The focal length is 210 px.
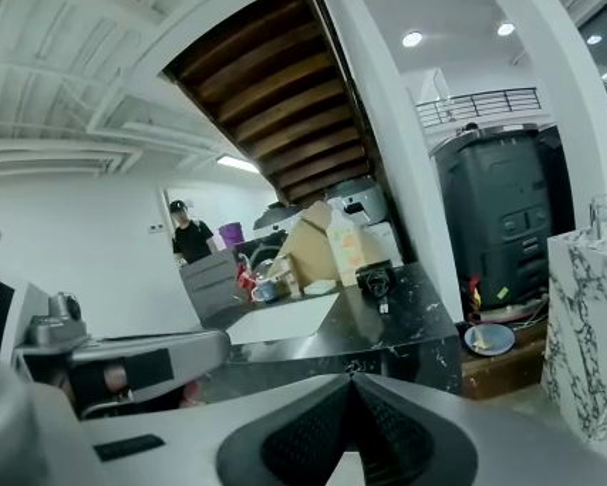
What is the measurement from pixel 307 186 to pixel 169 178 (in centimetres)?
192.7

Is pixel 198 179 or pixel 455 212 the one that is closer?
pixel 455 212

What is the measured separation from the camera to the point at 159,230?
166.5 cm

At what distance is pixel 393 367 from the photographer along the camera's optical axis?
0.31 metres

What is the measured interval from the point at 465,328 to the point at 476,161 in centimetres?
88.3

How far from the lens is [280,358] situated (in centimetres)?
41.4

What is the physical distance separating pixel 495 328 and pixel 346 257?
34.77 inches

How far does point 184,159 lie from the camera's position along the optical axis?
9.451ft

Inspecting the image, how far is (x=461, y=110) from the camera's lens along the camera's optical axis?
400.4cm

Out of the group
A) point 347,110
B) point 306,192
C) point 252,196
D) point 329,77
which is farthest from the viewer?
point 252,196

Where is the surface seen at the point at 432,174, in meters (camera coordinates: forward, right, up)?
(0.837, 0.565, 0.329)

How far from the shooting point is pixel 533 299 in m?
0.69

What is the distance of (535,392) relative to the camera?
20.19 inches

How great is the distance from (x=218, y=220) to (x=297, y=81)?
2462 millimetres

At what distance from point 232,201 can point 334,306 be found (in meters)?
3.73

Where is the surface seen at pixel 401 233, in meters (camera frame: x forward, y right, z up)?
(2.150, 1.047, 0.117)

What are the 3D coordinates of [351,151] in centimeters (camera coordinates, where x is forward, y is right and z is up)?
(238.0, 52.4, 107.8)

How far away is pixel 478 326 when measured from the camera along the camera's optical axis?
82.1 cm

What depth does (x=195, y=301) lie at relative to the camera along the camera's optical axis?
1374 millimetres

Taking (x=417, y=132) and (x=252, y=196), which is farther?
(x=252, y=196)

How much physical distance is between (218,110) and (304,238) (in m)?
1.88

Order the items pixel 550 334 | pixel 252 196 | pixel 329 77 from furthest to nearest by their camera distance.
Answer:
1. pixel 252 196
2. pixel 329 77
3. pixel 550 334

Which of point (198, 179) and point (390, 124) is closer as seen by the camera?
point (390, 124)
